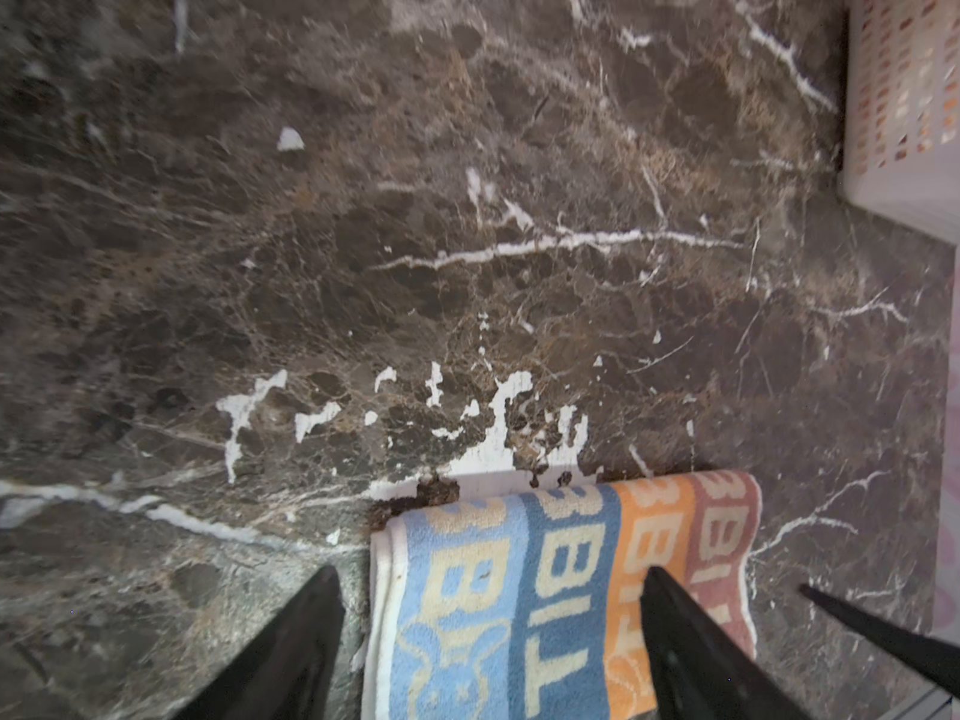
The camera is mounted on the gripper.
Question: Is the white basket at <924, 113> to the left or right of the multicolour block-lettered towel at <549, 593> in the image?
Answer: right

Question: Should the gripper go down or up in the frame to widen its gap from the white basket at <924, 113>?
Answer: down

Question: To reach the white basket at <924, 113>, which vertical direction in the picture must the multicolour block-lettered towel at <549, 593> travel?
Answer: up

